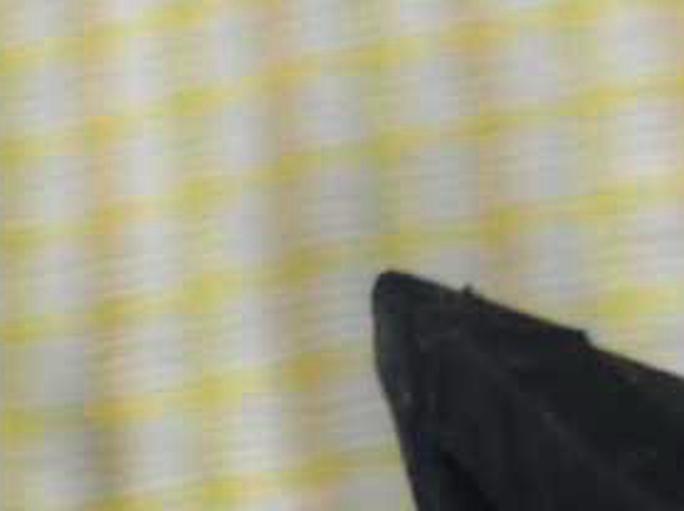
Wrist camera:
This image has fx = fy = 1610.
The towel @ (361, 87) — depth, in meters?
About 0.221 m from the camera.

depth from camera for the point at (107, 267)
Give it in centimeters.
Maybe 22.0 cm.

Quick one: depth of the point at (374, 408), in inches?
8.3 in.

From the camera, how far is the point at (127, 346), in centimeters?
Maybe 21.7 cm.

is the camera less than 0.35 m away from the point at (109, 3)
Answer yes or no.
yes

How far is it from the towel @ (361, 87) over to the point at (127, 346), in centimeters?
Close to 4.8 cm.

